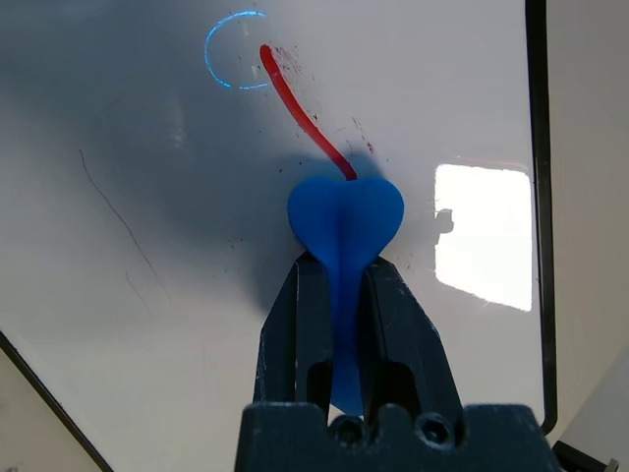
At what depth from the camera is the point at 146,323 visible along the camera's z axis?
0.148 metres

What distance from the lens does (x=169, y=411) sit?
6.52 inches

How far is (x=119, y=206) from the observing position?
0.130 m

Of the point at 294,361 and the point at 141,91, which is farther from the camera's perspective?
the point at 141,91

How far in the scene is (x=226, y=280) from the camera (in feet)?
0.491

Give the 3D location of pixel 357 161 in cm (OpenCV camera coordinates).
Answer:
(1.7, -2.7, 13.9)

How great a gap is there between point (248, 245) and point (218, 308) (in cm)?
2.9

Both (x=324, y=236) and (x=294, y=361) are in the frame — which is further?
(x=324, y=236)

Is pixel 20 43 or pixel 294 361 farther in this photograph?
pixel 20 43

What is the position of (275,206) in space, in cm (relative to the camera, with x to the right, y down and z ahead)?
(-1.2, -1.0, 14.2)

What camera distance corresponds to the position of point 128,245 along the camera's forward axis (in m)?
0.135

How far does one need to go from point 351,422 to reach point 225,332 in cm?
10.2

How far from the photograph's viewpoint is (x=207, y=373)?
162 mm

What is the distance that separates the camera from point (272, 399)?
0.071 meters

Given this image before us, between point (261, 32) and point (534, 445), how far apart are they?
119 mm

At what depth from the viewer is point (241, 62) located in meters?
0.118

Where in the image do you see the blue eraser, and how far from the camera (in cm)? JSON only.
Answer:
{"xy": [345, 222], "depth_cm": 11.0}

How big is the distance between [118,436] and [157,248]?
0.296ft
